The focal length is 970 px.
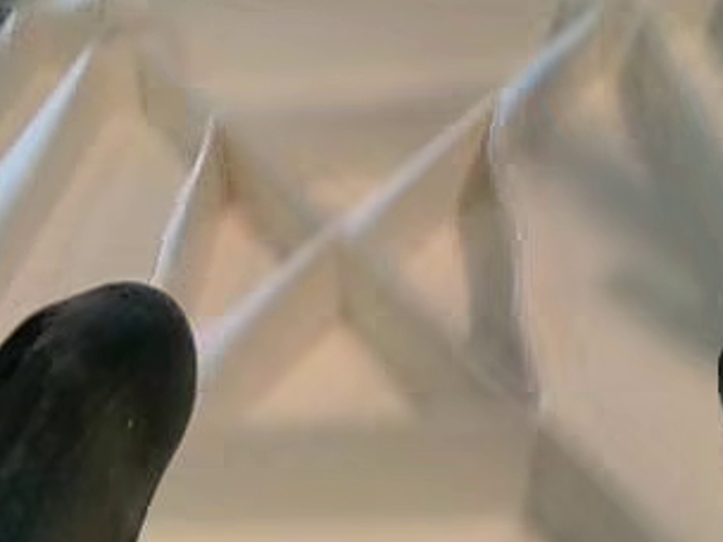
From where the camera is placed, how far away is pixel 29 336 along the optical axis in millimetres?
81

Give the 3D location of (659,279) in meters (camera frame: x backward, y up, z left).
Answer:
(-0.272, -0.003, -0.085)

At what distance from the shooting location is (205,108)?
1.137 ft

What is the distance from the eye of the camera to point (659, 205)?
30.4 centimetres

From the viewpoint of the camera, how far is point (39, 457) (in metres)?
0.07

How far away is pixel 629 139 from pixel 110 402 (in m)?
0.29

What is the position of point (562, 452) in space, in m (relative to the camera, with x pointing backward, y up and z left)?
(-0.220, -0.042, -0.046)

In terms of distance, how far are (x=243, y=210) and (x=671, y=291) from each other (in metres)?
0.14

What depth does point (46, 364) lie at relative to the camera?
0.08 m

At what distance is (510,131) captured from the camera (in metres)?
0.34

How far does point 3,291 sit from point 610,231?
0.597 ft

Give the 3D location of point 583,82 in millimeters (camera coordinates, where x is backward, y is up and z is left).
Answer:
(-372, 73, -87)

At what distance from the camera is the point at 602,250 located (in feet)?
0.94

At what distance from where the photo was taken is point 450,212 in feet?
1.01

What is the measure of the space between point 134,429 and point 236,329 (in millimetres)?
168

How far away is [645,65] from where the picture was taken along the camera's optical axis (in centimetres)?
37.2
